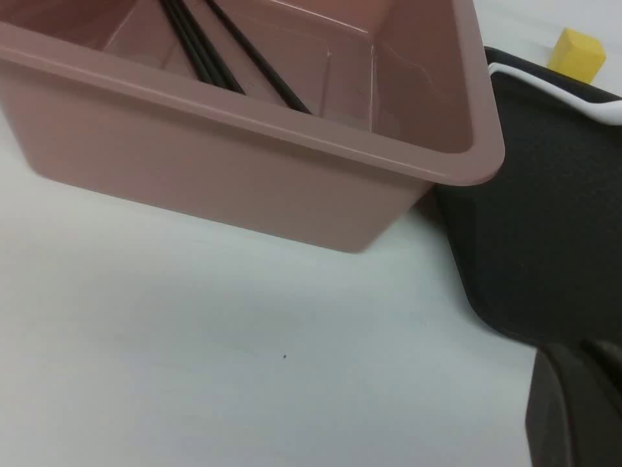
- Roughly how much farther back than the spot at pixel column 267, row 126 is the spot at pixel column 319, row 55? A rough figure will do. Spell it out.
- twenty-two centimetres
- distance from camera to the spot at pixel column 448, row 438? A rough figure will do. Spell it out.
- twenty-four centimetres
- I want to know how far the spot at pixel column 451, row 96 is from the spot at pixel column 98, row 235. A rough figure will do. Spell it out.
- eighteen centimetres
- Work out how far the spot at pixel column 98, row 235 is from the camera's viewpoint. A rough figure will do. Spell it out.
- twenty-seven centimetres
